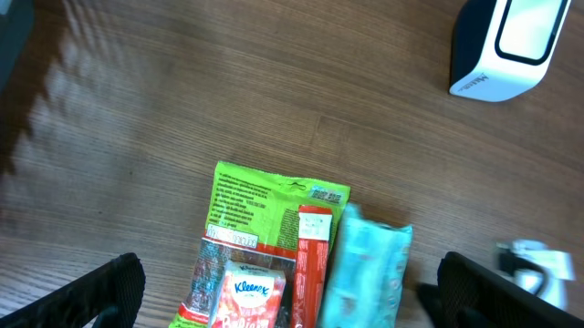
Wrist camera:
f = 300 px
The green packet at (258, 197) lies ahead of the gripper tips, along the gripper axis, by 17.4cm.
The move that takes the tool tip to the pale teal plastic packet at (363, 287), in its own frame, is 6.9cm to the right, 15.9cm down and 13.3cm forward.
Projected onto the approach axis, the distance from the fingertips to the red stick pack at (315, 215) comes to 16.7cm.
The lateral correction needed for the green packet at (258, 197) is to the left.
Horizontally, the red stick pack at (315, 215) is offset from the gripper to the right.
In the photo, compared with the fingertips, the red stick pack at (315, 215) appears higher.
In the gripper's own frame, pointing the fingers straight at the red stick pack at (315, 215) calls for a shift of 2.2cm to the right and 10.0cm down.
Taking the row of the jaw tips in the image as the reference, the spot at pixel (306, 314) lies below it.
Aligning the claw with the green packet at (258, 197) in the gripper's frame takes 3.3cm to the left and 8.3cm down.
